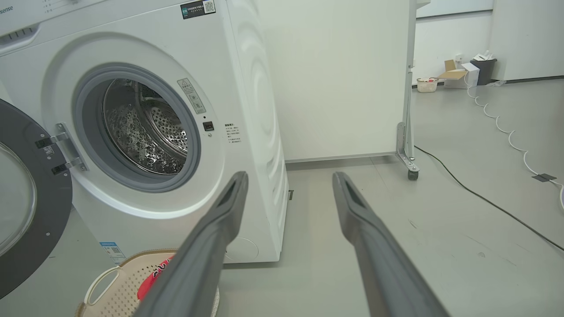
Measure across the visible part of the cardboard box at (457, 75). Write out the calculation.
Real span ≈ 37.3 cm
Edges: (444, 72), (477, 80)
Span in the image = √((477 - 444)² + (80 - 72)²) = 34 px
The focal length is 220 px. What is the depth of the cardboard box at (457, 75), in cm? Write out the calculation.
Distance = focal length · real span / span in the image = 220 · 37.3 / 34 = 241.4 cm
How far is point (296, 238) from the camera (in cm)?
77.1
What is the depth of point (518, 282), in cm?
49.7
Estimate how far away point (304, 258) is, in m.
0.688
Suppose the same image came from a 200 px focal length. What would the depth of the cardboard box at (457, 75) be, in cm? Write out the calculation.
Distance = focal length · real span / span in the image = 200 · 37.3 / 34 = 219.4 cm
